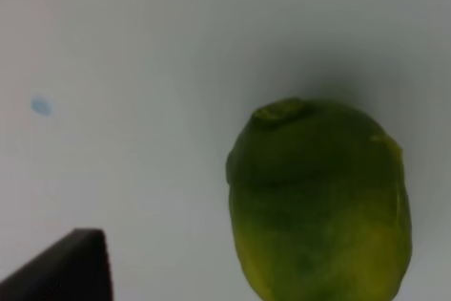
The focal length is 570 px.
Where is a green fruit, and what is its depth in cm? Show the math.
Location: (318, 204)
Edges: (232, 222), (407, 205)
Size in the image = √((407 − 232)² + (222 − 205)²) = 176 px
Actual size ≈ 5.7 cm
Depth = focal length × actual size ÷ size in the image = 570 × 5.7 ÷ 176 = 18.5 cm
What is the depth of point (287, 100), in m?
0.195
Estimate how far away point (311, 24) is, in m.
0.222
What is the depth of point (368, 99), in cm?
22.7
